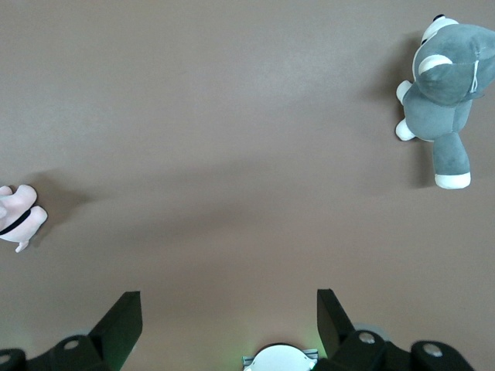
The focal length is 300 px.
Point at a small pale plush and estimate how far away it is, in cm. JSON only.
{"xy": [21, 219], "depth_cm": 61.1}
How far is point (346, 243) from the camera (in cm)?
64.5
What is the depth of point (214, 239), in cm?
65.6
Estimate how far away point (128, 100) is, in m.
0.594
